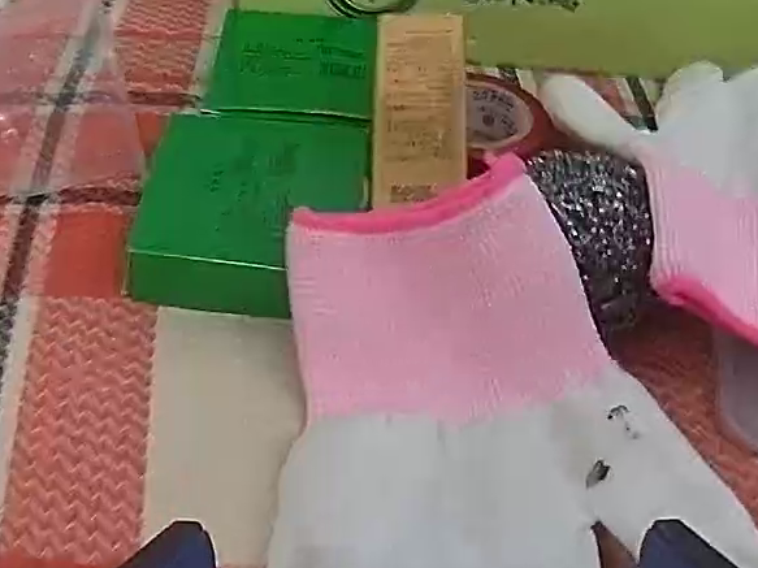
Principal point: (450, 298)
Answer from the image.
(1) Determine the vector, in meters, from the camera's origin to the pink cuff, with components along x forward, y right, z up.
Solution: (0.219, 0.005, -0.001)
